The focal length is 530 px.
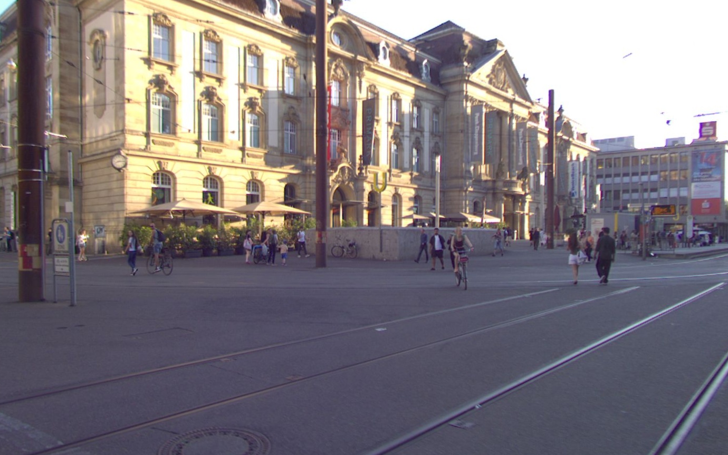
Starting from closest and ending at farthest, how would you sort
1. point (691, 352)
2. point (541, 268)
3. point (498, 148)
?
1. point (691, 352)
2. point (541, 268)
3. point (498, 148)

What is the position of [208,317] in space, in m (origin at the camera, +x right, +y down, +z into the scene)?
(-2.84, 1.60, 9.42)

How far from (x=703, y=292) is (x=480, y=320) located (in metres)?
8.97

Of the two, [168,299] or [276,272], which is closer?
[168,299]

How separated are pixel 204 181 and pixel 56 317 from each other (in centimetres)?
2844

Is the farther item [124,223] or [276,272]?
[124,223]

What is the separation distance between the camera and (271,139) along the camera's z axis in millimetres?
40848

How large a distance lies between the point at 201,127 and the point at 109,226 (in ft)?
29.1

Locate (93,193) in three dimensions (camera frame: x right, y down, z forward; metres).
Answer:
(-18.21, -2.25, 34.16)

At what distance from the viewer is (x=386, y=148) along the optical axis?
172ft

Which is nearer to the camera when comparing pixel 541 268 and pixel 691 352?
pixel 691 352

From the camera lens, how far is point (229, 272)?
2093 centimetres

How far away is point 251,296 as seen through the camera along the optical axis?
12.6m

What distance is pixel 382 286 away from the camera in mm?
15965

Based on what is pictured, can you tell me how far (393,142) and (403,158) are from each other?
2212 millimetres

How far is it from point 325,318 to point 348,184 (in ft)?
122

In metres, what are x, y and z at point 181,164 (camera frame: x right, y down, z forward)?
(-12.21, -4.09, 34.40)

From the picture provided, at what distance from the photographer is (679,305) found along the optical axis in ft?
40.5

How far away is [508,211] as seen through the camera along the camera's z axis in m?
67.0

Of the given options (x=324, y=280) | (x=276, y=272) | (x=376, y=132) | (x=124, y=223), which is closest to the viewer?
(x=324, y=280)

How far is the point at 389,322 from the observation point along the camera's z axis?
30.3 ft

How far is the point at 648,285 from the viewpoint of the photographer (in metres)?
17.3

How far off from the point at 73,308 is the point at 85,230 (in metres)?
27.8
